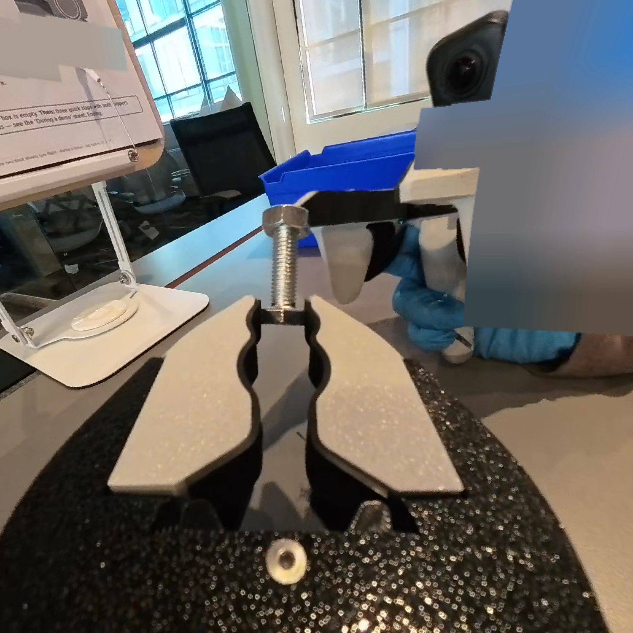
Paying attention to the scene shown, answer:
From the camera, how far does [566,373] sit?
0.218m

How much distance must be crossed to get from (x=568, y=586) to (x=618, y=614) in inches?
4.53

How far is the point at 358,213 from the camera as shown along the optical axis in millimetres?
174

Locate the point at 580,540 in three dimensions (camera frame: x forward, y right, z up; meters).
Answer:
(0.145, 0.104, -0.091)

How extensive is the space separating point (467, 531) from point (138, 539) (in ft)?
0.179

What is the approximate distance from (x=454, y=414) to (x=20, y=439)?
0.984 ft

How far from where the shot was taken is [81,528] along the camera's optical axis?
52 millimetres

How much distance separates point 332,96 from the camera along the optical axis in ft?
13.201

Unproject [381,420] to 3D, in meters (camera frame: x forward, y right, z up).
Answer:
(0.078, 0.014, -0.024)

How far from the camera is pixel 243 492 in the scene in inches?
2.88

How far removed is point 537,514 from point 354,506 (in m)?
0.032

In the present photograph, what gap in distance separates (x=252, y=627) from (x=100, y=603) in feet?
0.067

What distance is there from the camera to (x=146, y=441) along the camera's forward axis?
67 millimetres

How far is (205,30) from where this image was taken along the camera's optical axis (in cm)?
410.5

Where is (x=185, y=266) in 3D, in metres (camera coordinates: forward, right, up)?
(0.500, -0.201, 0.074)

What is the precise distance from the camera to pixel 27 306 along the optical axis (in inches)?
99.94

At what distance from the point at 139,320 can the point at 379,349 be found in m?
0.339

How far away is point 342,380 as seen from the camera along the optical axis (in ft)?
0.290
